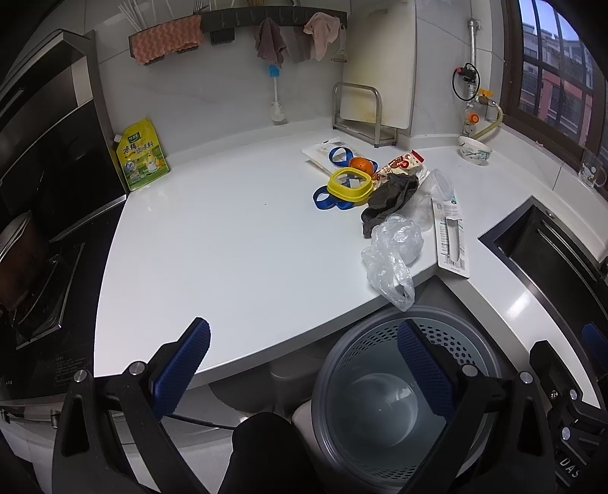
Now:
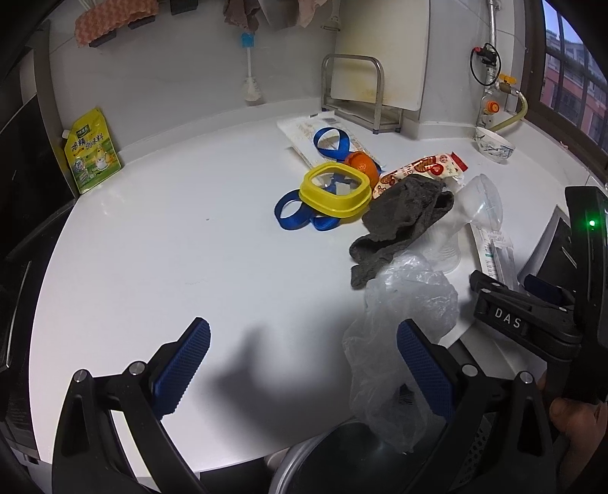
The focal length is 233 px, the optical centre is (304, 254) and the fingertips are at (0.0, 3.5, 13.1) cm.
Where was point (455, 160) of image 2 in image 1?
[415, 155]
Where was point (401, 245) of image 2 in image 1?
[390, 210]
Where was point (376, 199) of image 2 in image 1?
[376, 189]
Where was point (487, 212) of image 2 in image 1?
[438, 190]
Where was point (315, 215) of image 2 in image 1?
[338, 200]
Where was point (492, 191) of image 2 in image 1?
[442, 178]
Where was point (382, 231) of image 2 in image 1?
[378, 203]
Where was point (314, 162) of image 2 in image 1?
[331, 170]
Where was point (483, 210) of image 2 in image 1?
[435, 189]
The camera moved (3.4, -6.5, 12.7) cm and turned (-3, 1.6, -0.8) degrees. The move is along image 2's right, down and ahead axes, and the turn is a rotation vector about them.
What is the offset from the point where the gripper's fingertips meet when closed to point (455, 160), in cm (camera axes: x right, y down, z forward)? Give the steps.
Same point in image 1: (415, 155)
Lens distortion: too large to triangulate
Depth by eye ≈ 20.3 cm
Right of the camera ≈ 16.7 cm
Down from the camera ≈ -10.5 cm
From the fingertips = (right, down, depth) - fingertips = (16.7, -10.5, 20.3) - (0.0, 3.5, 13.1) = (16.7, -14.0, 7.2) cm
If I closed now, would that point be between the fingertips? no
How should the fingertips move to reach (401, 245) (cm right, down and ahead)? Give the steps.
Same point in image 1: (390, 210)
Lens distortion: too large to triangulate
Depth by eye ≈ 16.0 cm
Right of the camera ≈ 7.1 cm
Down from the camera ≈ -0.7 cm
From the fingertips = (right, down, depth) - fingertips = (7.1, -0.7, 16.0) - (0.0, 3.5, 13.1) = (7.1, -4.2, 2.9) cm
If I closed now, would that point be between the fingertips? no
